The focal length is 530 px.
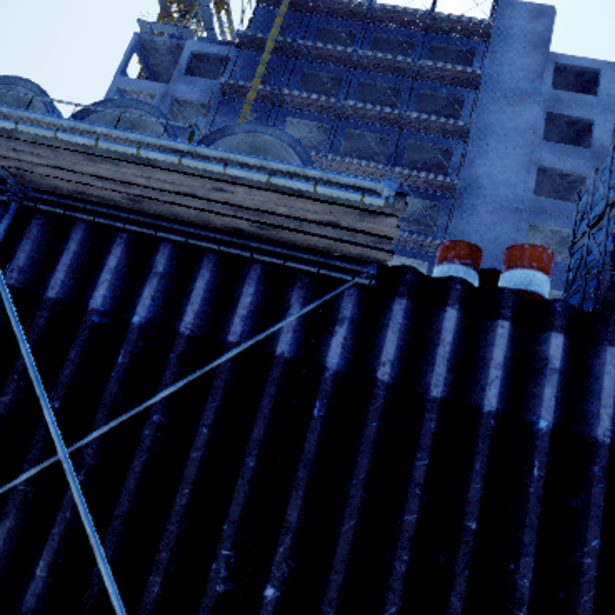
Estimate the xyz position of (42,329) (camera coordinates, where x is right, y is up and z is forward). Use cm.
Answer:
(-272, -22, 536)

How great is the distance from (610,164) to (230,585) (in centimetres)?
658

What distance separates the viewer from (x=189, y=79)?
36.5m

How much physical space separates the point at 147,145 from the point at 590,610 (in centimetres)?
519

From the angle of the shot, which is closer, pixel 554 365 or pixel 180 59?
pixel 554 365

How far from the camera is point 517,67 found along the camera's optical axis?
35.8m

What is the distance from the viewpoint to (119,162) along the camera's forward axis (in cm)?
466

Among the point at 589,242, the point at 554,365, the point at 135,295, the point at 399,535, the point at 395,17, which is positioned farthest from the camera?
the point at 395,17

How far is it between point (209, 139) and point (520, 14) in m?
38.6

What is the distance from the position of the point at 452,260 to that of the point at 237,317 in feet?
9.07

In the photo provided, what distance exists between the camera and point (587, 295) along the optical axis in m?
6.29

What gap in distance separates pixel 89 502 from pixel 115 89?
123ft

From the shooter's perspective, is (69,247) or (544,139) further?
(544,139)

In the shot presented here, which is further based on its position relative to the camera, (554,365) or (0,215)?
(0,215)

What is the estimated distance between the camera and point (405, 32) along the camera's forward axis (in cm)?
3709

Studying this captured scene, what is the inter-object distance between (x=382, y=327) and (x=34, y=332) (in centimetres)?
352

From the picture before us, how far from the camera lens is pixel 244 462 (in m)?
4.84

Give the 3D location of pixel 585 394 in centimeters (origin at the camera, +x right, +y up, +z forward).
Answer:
(258, -81, 504)

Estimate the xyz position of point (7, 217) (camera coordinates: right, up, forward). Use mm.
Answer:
(-3228, 964, 5634)

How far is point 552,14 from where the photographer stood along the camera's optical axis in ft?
122

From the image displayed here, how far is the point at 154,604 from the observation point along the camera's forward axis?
176 inches

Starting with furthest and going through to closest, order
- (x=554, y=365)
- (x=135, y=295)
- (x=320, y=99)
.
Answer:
(x=320, y=99), (x=135, y=295), (x=554, y=365)

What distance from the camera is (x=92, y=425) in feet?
16.4
